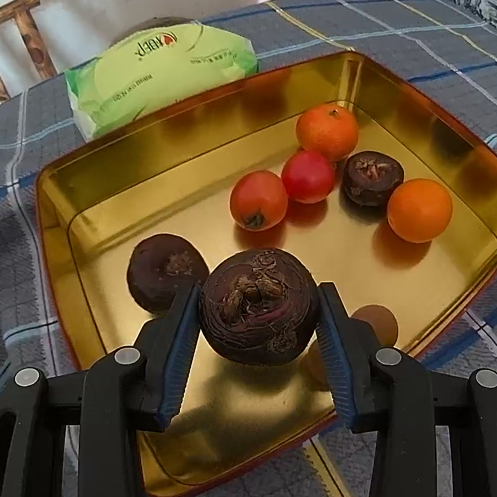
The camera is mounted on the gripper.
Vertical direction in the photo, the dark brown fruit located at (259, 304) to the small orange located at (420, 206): up.
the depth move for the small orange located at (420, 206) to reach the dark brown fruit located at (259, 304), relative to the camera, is closer
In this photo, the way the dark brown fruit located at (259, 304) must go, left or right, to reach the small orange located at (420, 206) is right.
